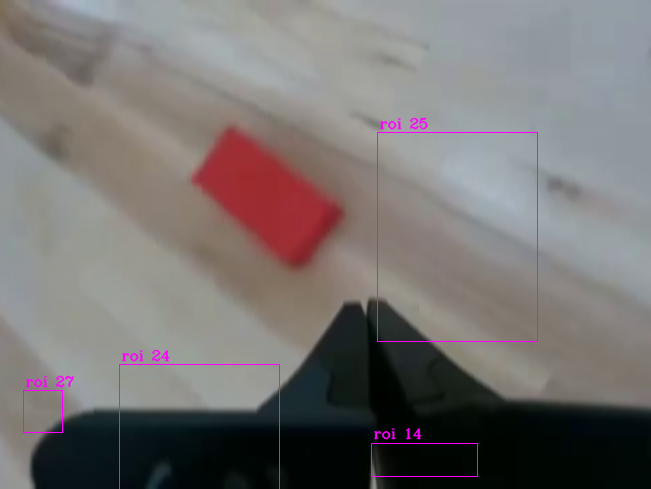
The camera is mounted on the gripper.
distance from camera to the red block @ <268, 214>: 18cm
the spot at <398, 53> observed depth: 19cm
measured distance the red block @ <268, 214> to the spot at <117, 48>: 15cm
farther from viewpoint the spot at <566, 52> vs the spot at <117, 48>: the spot at <117, 48>
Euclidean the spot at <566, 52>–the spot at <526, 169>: 5cm
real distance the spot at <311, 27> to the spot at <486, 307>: 14cm
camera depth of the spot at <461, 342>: 16cm
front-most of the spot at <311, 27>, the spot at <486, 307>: the spot at <486, 307>
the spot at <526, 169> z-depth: 16cm
